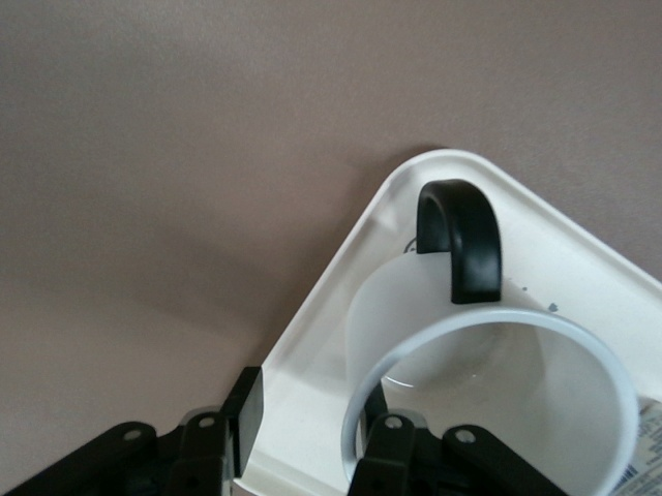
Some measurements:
[request] Can you estimate how far point (171,363) is from point (381,118) (centimeters)? Just the number.
[reply] 16.6
[request] From the camera, how far is point (381,118) (centimeters)? Just the number.
[reply] 18.1
[request] How far is point (294,80) from me, looking through this camera (centimeters)? Just the number.
[reply] 17.6
[request] How much distance separates the camera from point (171,363) (centimeters)? Just the number.
[reply] 21.6
[request] Give me the range from the camera to point (54,225). In centimeters, please. Just the number.
[reply] 19.5
[request] Which has the larger distance to the camera, point (262,447) or point (502,79)?
[reply] point (262,447)
[request] I'd like the distance from the camera to point (608,258). In centimeters, please. Just the number.
[reply] 19.6
